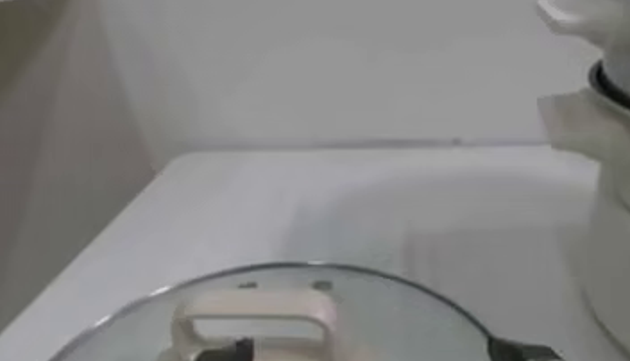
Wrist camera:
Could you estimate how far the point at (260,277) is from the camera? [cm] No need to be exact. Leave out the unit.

43

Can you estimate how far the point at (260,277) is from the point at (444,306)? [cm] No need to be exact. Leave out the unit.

13

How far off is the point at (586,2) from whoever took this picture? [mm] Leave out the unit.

292

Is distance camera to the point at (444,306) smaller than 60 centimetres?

Yes

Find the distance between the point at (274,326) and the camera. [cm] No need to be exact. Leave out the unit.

33

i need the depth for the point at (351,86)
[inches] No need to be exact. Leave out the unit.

26

